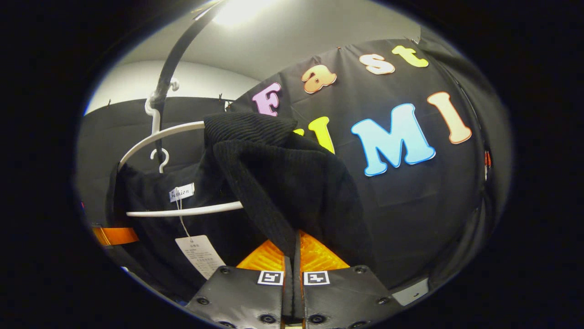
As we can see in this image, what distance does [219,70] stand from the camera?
5.272 feet

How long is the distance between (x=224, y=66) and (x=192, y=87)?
71.1 centimetres

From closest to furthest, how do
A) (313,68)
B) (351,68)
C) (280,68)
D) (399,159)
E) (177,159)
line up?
(399,159), (351,68), (313,68), (177,159), (280,68)

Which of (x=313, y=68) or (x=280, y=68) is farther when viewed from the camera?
(x=280, y=68)

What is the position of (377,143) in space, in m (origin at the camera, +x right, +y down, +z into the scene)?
(0.388, -0.129, 0.585)

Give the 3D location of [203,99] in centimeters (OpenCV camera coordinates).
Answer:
(-88.4, -76.8, 109.3)

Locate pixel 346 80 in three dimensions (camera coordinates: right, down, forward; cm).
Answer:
(30.2, -56.4, 64.9)

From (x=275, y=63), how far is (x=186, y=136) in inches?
68.28

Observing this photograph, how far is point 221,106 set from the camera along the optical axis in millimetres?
1188

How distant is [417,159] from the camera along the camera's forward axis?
473 millimetres

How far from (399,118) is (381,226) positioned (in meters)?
0.596

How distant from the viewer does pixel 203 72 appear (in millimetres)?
1427

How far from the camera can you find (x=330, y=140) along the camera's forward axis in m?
0.721

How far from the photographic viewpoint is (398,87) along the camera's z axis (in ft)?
1.598

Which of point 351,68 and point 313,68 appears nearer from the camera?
point 351,68

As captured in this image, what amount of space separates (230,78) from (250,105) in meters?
1.419

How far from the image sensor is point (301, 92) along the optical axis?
0.813 meters

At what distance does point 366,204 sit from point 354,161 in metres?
0.246

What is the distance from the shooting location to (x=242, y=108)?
3.622 feet

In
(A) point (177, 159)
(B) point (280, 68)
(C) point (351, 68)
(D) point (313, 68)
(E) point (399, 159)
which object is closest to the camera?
(E) point (399, 159)

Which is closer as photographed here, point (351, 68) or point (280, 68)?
point (351, 68)

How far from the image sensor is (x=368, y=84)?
1.908ft

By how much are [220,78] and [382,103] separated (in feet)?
7.369
